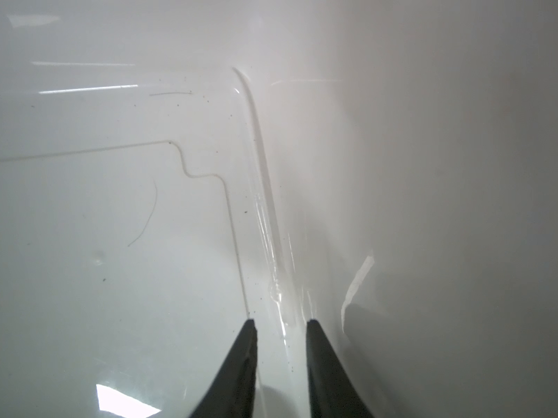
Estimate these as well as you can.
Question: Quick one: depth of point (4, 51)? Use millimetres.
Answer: 107 mm

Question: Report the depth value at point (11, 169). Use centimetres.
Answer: 11.1 cm

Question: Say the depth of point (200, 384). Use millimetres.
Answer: 142 mm

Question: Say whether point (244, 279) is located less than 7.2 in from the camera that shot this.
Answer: yes

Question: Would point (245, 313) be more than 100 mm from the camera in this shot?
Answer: yes

